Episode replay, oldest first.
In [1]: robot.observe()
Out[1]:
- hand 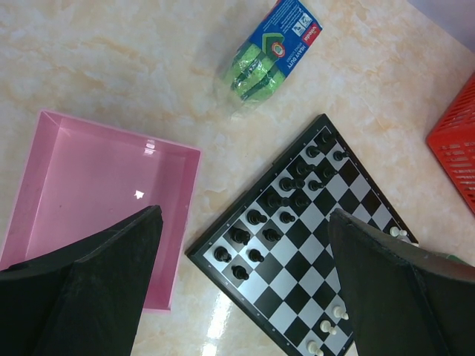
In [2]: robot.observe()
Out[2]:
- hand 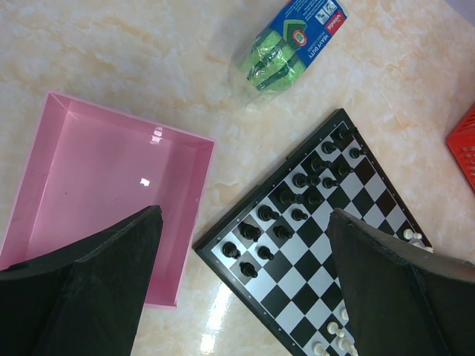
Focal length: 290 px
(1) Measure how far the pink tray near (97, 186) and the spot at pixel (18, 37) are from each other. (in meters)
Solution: 0.165
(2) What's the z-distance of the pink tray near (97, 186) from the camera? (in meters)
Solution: 0.307
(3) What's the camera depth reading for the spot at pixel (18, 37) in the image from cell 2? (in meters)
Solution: 0.286
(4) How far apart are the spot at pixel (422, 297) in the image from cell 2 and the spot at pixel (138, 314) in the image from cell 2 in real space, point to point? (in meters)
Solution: 0.104
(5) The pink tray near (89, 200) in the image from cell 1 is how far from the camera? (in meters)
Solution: 0.318
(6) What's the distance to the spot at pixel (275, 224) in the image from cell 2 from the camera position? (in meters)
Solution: 0.370
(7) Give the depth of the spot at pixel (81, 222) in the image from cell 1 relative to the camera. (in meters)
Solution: 0.315
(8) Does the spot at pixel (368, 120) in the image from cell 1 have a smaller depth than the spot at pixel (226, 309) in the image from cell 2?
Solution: no
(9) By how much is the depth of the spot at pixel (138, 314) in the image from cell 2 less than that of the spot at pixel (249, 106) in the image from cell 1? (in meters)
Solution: 0.261
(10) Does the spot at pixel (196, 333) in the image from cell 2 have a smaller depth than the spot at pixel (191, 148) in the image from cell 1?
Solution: no
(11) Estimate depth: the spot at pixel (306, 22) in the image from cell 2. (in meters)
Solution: 0.320
